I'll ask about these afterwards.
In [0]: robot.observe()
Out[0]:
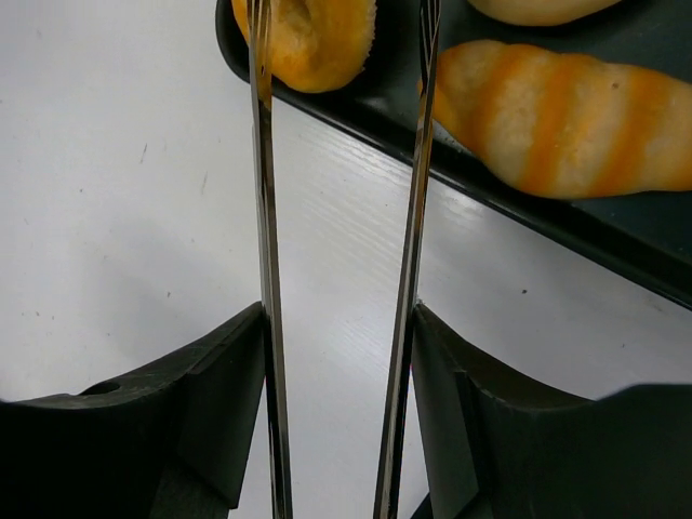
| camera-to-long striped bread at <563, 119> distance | 167mm |
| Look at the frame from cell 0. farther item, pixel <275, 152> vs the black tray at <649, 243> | Pixel <275, 152> |
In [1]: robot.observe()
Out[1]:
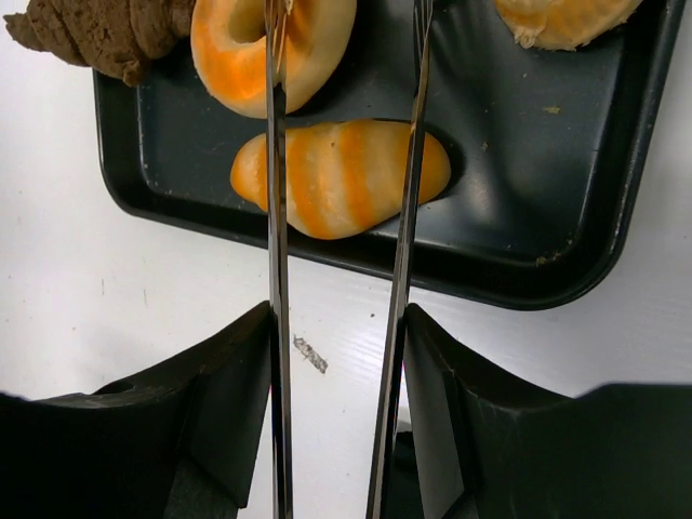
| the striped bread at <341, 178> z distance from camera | 202mm |
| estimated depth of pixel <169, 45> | 266mm |
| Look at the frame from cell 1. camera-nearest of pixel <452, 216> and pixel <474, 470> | Pixel <474, 470> |
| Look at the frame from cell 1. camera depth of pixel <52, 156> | 397mm |
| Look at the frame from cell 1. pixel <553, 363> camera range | 204mm |
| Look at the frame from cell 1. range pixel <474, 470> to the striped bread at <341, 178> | 159mm |
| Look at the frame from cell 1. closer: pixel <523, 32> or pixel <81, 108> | Pixel <523, 32> |
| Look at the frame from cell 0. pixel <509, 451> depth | 53mm |
